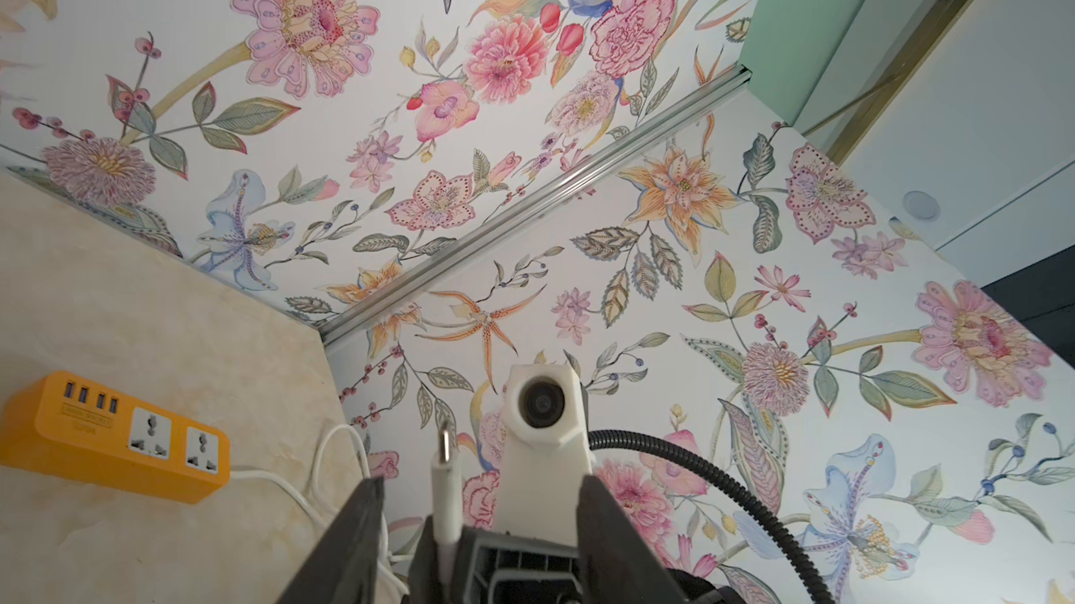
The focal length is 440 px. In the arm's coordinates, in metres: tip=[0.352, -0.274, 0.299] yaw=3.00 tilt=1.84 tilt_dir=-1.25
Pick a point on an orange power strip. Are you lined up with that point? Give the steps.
Orange power strip: pixel (67, 436)
Where the gripper would land if lowered vertically: (448, 526)
Gap right in the picture: about -0.101 m
Gap up in the picture: about 0.189 m
Picture right, in the arm's axes = (cos(yaw), sin(yaw)) = (cos(3.00), sin(3.00)) = (-0.990, 0.141)
Picture up, in the arm's axes = (-sin(yaw), cos(yaw)) = (-0.141, -0.990)
Move = gap right * picture right + gap up * picture up = -0.101 * (-0.990, 0.141) + 0.189 * (-0.141, -0.990) = (0.073, -0.201) m
New position = tip + move = (0.352, -0.274) + (0.073, -0.201) = (0.425, -0.475) m
Length of the move = sqrt(0.073^2 + (-0.201)^2) = 0.214 m
Lined up (within 0.02 m)? 0.214 >= 0.02, so no
